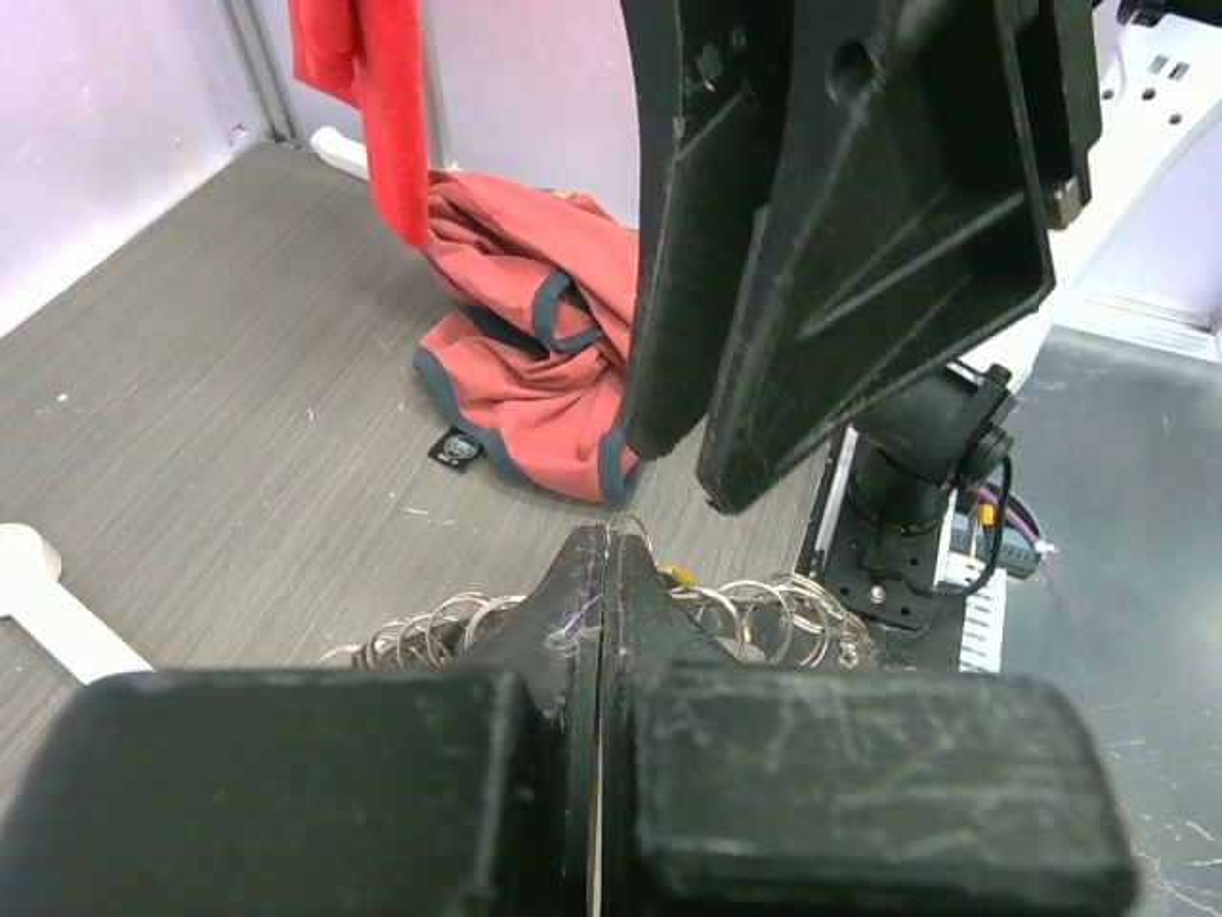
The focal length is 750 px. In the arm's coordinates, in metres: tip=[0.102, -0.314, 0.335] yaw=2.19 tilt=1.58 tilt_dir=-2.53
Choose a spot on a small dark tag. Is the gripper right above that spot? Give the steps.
Small dark tag: at (455, 449)
Spot straight below the gripper: (606, 880)
Gap right in the picture: about -0.117 m
Gap up in the picture: about 0.291 m
Picture right, in the arm's axes = (cos(yaw), sin(yaw)) = (cos(2.19), sin(2.19)) = (-0.580, 0.814)
Picture up, in the arm's axes = (-sin(yaw), cos(yaw)) = (-0.814, -0.580)
Move = gap right * picture right + gap up * picture up = -0.117 * (-0.580, 0.814) + 0.291 * (-0.814, -0.580) = (-0.169, -0.264) m
Target = tip + move = (0.102, -0.314) + (-0.169, -0.264) = (-0.067, -0.578) m
Distance to move = sqrt((-0.169)^2 + (-0.264)^2) = 0.313 m
Lined up (within 0.02 m)? 0.313 >= 0.02, so no
